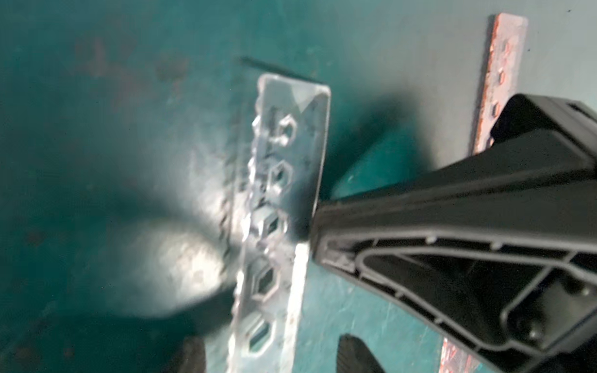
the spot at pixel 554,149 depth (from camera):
9.9 cm.
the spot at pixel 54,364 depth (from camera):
6.7 cm.
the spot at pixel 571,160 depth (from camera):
9.4 cm.
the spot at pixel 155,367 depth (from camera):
8.2 cm.
